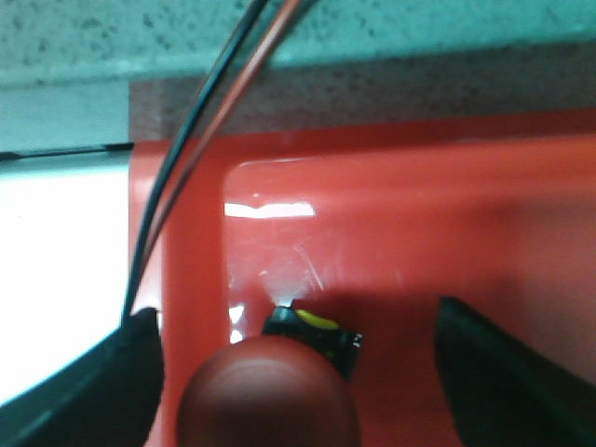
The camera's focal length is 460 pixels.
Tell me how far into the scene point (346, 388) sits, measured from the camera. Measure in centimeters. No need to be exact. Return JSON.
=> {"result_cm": 9}
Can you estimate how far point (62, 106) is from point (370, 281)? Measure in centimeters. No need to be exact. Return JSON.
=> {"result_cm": 11}
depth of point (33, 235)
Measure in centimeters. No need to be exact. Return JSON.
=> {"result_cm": 19}
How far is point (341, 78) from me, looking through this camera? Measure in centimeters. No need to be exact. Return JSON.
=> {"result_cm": 9}
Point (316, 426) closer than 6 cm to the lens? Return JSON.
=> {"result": false}
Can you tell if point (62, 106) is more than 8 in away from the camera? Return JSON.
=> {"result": false}
